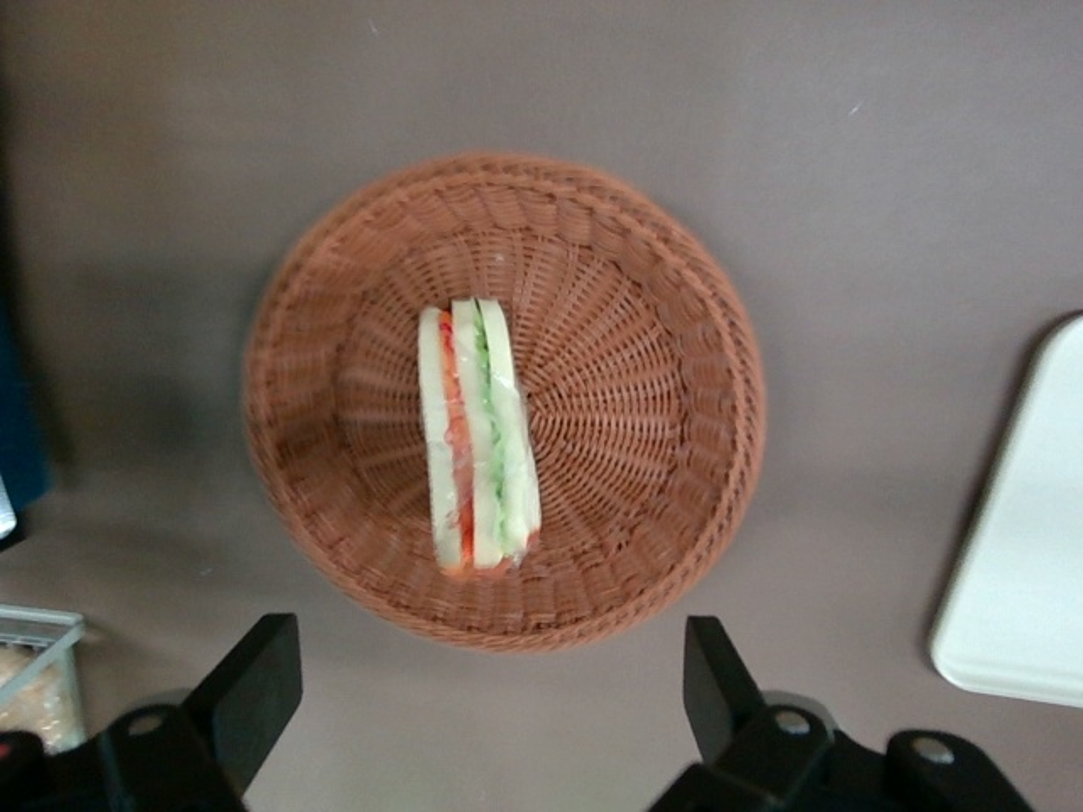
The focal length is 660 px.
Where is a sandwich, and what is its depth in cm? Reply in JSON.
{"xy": [479, 437], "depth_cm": 33.4}
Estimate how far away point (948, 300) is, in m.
0.382
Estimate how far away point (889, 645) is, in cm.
45.5
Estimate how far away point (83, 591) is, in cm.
48.7
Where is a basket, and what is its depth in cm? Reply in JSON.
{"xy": [660, 339], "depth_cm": 39.1}
